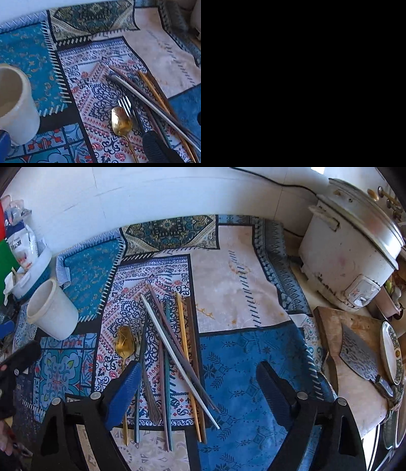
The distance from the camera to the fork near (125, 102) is 27.4 cm.
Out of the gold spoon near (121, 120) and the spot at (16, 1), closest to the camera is the gold spoon near (121, 120).
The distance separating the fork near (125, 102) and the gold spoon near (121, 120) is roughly 4.0 cm.
